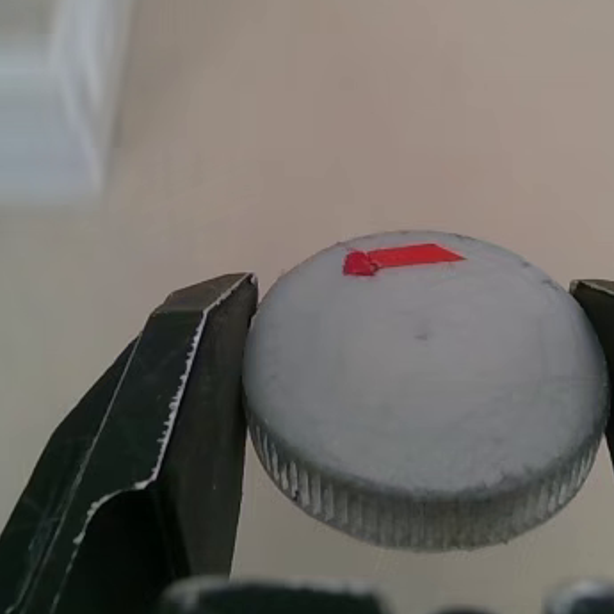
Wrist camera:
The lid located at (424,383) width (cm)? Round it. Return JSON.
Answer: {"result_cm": 4}
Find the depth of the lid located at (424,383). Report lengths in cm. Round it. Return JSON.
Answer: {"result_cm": 8}
